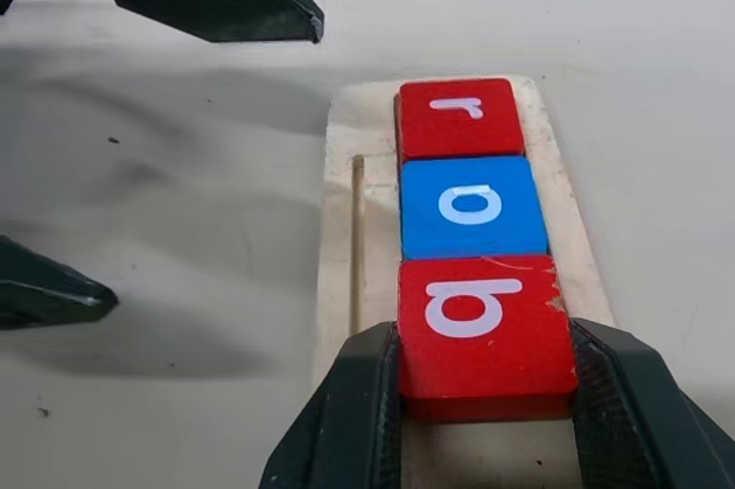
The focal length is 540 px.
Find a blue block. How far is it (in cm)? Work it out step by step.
Pixel: (466, 206)
Opposite edges: (400, 211), (538, 204)
Apparent size = √((538 − 400)² + (211 − 204)²) = 138 px
Real size ≈ 3.1 cm
Distance = focal length × real size ÷ apparent size = 540 × 3.1 ÷ 138 = 12.1 cm
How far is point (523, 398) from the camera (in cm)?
8.6
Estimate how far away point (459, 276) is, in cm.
10.4
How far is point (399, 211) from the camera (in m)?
0.13
